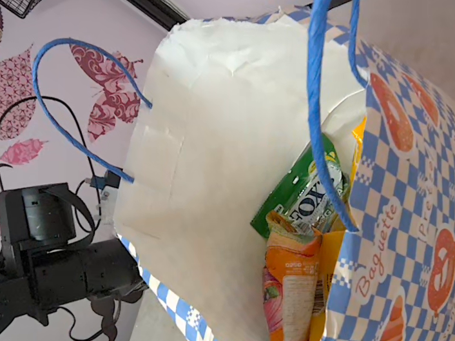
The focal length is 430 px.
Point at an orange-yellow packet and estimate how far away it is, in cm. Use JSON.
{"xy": [292, 247], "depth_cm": 43.5}
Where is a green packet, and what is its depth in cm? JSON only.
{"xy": [296, 199], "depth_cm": 51.9}
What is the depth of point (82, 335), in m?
0.81
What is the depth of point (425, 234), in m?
0.26
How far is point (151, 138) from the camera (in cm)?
40.1
